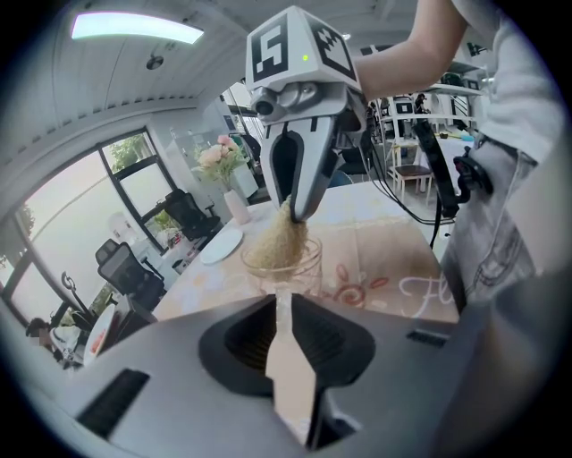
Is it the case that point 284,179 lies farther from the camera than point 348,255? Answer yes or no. no
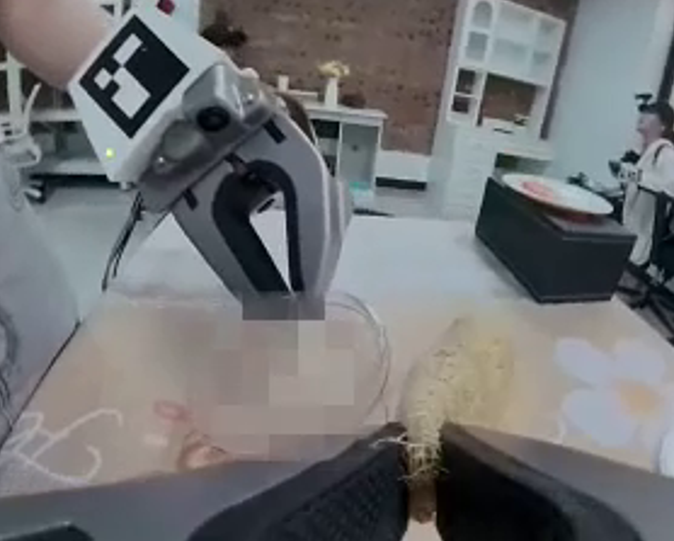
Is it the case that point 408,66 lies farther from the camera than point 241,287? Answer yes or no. yes
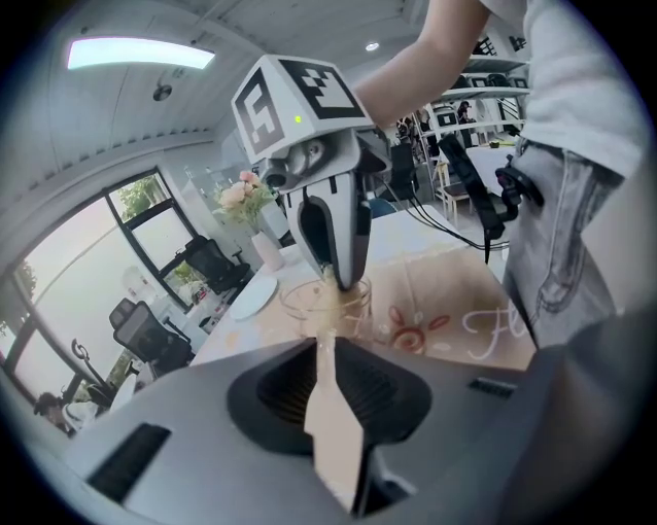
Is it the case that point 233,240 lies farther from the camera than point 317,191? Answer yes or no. yes
